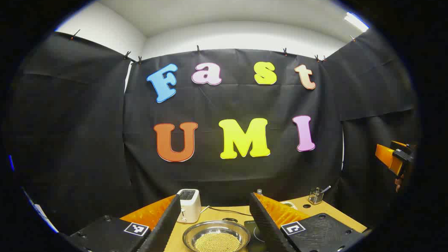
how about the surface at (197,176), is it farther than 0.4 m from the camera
yes

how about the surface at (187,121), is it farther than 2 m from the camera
no

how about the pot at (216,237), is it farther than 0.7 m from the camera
no

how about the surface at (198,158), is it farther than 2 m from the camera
no

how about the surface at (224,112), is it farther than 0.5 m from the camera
yes

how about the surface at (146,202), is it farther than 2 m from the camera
no

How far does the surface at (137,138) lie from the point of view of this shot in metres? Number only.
0.85

